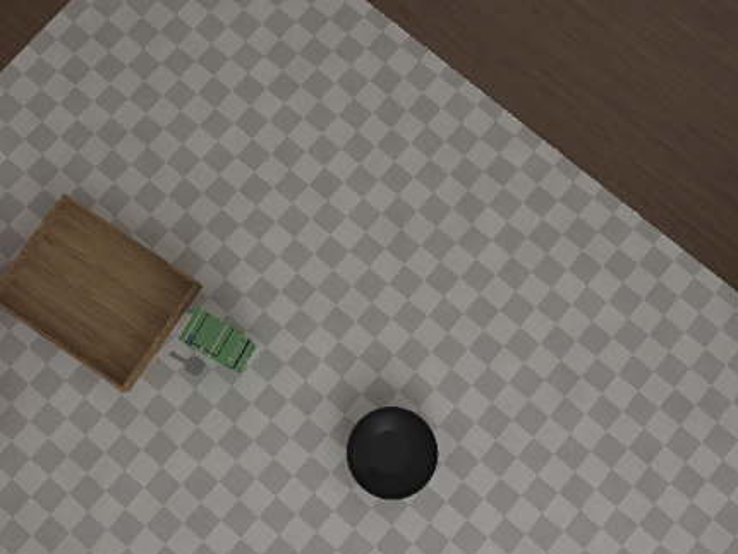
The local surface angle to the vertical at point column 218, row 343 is 90 degrees.
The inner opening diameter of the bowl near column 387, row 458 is 119 mm.
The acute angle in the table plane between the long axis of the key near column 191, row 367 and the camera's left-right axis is 27 degrees.
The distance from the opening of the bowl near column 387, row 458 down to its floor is 27 mm.
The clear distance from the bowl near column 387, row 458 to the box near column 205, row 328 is 174 mm.
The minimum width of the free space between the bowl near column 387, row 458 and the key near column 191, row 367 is 227 mm.
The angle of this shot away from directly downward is 11 degrees.
